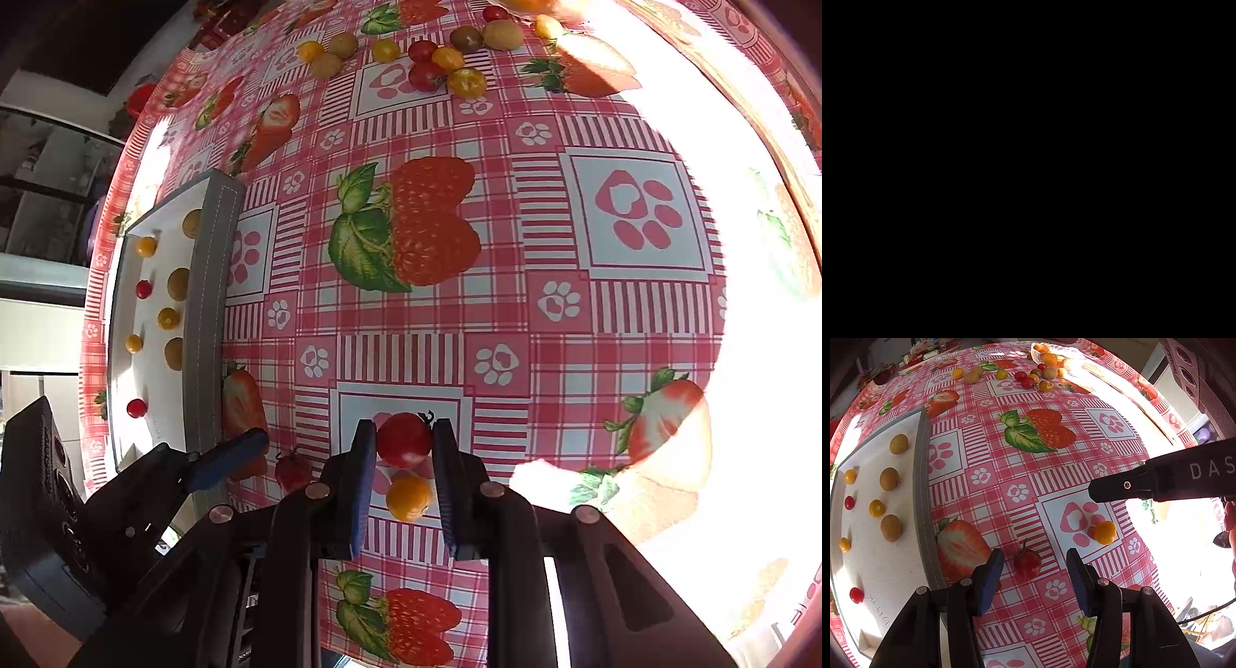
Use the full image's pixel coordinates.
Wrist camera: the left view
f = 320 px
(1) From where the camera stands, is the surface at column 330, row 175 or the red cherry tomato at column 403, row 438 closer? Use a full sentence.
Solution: Of the red cherry tomato at column 403, row 438 and the surface at column 330, row 175, the one nearer the lens is the red cherry tomato at column 403, row 438.
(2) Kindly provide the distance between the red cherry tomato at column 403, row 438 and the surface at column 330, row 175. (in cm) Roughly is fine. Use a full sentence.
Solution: The distance separating the red cherry tomato at column 403, row 438 and the surface at column 330, row 175 is roughly 16 centimeters.
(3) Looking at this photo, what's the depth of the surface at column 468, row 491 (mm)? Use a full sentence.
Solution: Relative to the camera, the surface at column 468, row 491 sits at a depth of 78 millimeters.
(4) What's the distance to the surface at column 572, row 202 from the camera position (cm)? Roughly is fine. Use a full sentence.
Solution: The surface at column 572, row 202 sits 13 centimeters from the camera.
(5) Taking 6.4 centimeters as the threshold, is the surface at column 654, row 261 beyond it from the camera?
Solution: yep
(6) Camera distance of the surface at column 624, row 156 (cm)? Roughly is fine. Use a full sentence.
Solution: From the lens, the surface at column 624, row 156 is about 12 centimeters away.
